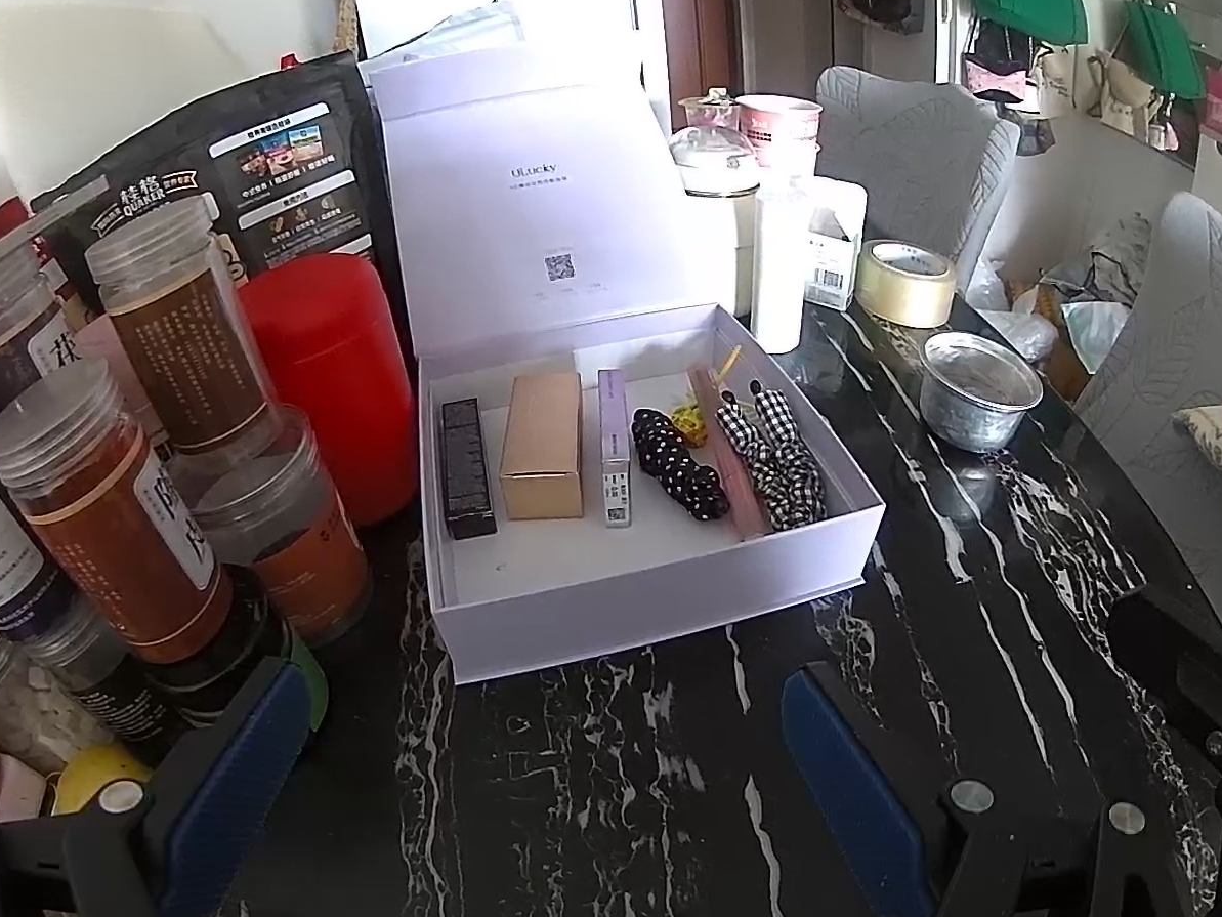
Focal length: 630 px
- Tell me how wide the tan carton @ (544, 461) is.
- 4.4 cm
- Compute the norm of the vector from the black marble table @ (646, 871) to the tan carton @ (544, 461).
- 21.9 cm
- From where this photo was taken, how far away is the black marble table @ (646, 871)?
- 22.0 cm
